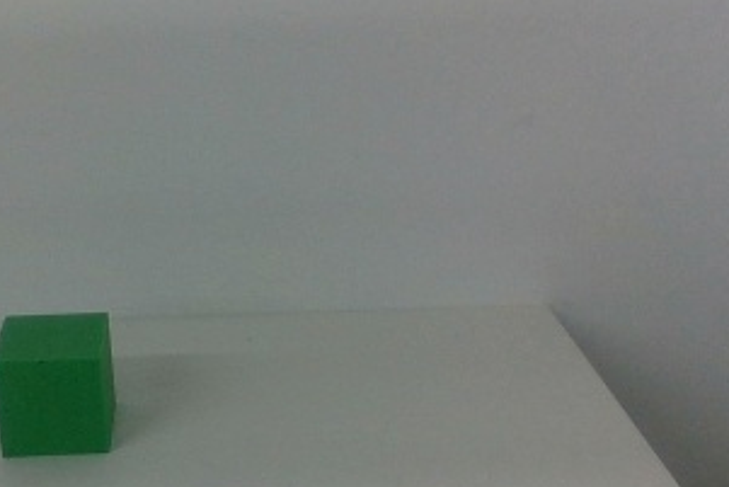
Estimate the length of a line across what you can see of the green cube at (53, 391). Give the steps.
Real span: about 6.5 cm
Edges: (50, 316), (56, 454)
Span in pixels = sqrt((56 - 50)^2 + (454 - 316)^2) = 138 px
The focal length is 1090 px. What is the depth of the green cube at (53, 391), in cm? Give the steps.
Distance from the camera = focal length * real span / span in pixels = 1090 * 6.5 / 138 = 51.3 cm
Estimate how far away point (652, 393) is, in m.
0.701
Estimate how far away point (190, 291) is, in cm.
65.8
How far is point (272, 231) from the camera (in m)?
0.643
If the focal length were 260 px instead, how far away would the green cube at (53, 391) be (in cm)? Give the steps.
Distance from the camera = focal length * real span / span in pixels = 260 * 6.5 / 138 = 12.2 cm
